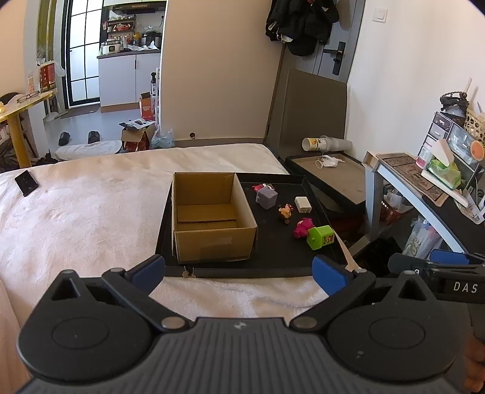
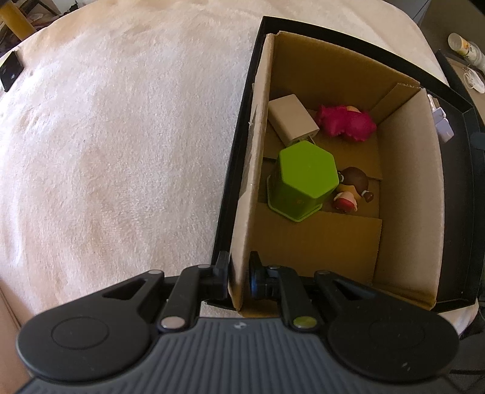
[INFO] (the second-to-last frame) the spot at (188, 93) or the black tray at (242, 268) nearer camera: the black tray at (242, 268)
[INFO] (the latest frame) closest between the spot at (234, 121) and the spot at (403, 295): the spot at (403, 295)
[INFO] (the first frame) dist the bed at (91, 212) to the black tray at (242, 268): 17 inches
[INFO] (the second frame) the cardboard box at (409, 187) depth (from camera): 7 inches
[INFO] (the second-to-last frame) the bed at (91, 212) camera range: 20 inches
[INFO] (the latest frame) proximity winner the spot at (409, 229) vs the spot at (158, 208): the spot at (409, 229)
